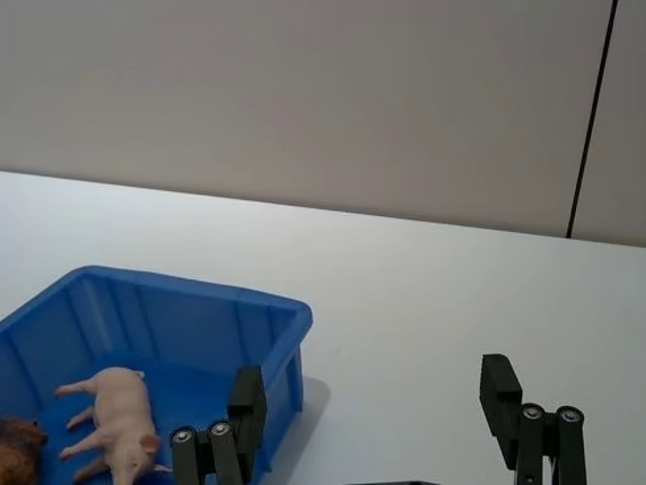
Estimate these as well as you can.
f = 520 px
Give a pixel on a pig, and its distance along the optical axis in centimetres.
(110, 423), 30.6 cm
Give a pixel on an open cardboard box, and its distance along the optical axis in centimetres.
I can't tell, because I don't see any open cardboard box.
Locate the box and estimate the distance from the camera (centimetres).
(270, 311), 32.8 cm
Let me know whether the point at (234, 343) is farther from the camera than 60 cm. Return a boolean.
false
